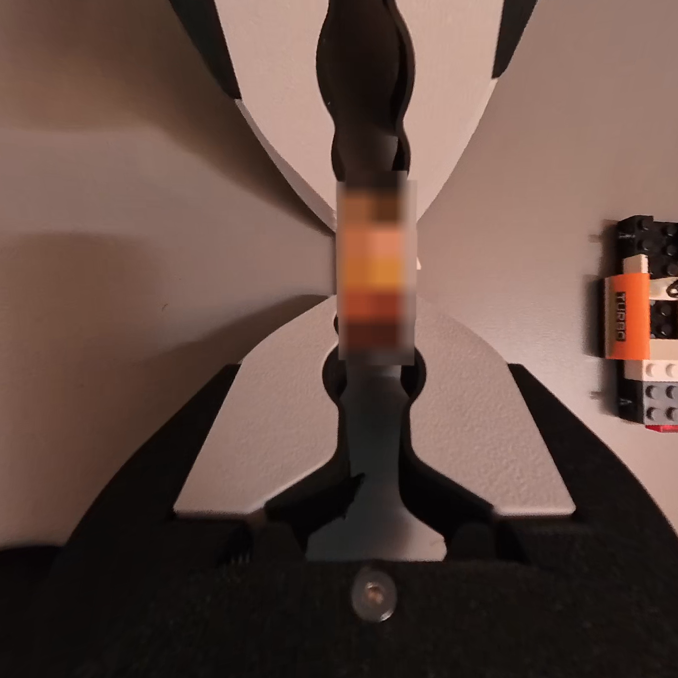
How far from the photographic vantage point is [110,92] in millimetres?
151

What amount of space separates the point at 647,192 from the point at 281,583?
0.19 metres

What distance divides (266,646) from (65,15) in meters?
0.21

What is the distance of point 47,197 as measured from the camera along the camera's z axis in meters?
0.15

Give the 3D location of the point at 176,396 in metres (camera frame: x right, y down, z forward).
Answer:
(-0.058, 0.021, 0.149)

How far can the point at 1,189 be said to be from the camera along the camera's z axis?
0.15 meters

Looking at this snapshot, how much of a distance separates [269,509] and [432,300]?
10.5 centimetres

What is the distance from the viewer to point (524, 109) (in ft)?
0.49

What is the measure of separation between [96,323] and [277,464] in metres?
0.11

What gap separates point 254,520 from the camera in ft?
0.21

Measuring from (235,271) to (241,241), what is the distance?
12mm

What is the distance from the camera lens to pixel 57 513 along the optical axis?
0.488 ft

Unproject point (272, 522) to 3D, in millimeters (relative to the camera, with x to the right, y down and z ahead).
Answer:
(-10, 31, 67)

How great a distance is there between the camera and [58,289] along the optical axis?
15.0cm

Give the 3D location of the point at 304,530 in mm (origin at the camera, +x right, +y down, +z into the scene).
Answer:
(-6, 37, 76)

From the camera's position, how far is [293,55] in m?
0.09

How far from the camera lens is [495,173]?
0.489ft
